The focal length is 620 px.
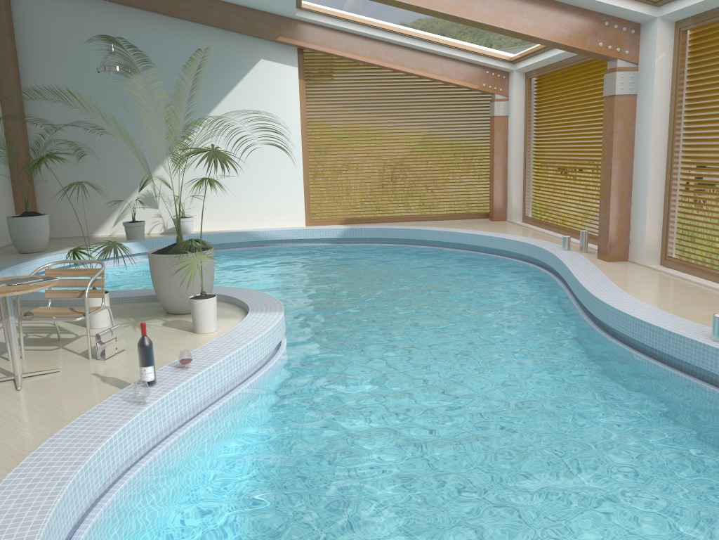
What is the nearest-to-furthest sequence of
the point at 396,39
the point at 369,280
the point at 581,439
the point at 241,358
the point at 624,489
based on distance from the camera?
the point at 624,489 → the point at 581,439 → the point at 241,358 → the point at 369,280 → the point at 396,39

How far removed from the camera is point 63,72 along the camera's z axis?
12216mm

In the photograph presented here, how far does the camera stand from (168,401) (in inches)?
161

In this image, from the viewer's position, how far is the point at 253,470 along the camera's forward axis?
3727 mm

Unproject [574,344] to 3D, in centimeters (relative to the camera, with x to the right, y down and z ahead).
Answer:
(203, 70, 588)

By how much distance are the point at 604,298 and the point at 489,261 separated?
4.06m

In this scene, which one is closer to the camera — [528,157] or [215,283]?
[215,283]

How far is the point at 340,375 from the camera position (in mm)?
5263

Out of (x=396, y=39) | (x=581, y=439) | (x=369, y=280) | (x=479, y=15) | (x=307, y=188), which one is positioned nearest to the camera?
(x=581, y=439)

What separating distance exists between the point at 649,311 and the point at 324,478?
3.62m

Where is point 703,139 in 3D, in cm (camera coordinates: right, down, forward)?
(414, -157, 749)

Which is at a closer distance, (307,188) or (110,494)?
(110,494)

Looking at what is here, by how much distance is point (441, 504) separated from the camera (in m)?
3.31

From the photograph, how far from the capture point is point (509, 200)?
43.1 ft

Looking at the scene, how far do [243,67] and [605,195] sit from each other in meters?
7.65

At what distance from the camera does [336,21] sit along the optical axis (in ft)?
39.2

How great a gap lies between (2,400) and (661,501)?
4.16m

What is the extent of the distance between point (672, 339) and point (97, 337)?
467 cm

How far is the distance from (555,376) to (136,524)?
3.35 meters

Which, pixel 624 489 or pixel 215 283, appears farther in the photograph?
pixel 215 283

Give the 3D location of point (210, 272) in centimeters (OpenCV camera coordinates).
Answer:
(-153, 3, 642)

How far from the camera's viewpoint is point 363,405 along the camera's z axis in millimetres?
4626

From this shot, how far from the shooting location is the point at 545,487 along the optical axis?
3.45m
